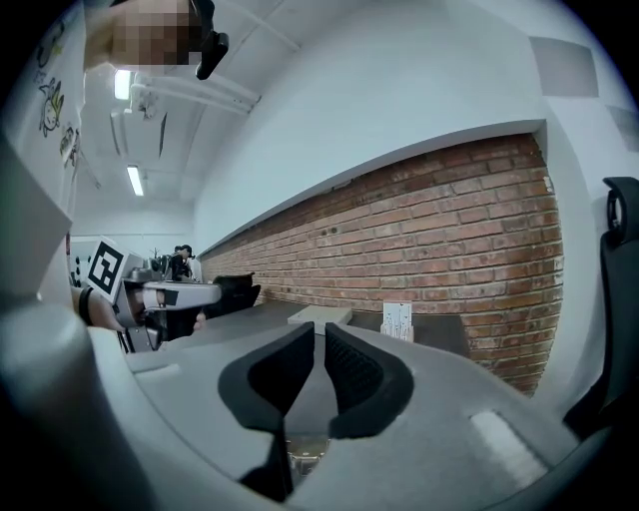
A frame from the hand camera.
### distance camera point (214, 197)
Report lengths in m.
Around 1.914 metres.

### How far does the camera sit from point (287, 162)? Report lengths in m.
Around 0.839 metres.

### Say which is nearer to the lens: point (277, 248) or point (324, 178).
Point (324, 178).

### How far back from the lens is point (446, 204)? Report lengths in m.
Around 0.473 metres.

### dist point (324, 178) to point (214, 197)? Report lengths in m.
Around 2.064 metres.

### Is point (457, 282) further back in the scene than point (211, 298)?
Yes.

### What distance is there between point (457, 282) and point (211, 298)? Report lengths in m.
Around 0.739 metres.

